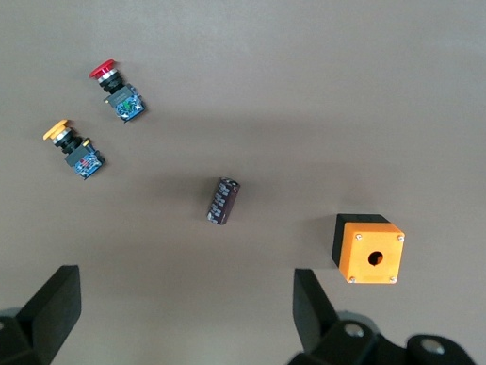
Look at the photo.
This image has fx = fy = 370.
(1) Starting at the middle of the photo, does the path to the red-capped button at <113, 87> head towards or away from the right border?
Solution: away from
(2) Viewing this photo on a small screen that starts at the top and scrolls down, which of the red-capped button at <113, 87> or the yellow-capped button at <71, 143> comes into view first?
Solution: the red-capped button
